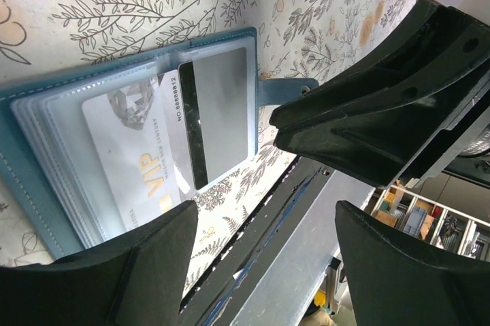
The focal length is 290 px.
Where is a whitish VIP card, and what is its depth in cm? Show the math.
Position in the image: (124, 112)
Endpoints: (102, 166), (169, 143)
Span in pixels = sqrt((169 - 102)**2 + (166 - 143)**2) = 71 px
Physical span ~ 3.6 cm
Distance = focal length * physical span / span in pixels = 290 * 3.6 / 71 = 14.7 cm
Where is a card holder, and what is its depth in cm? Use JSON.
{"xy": [48, 103], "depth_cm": 10.7}
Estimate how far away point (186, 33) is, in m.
0.159
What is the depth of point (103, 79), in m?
0.123
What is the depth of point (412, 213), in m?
3.922
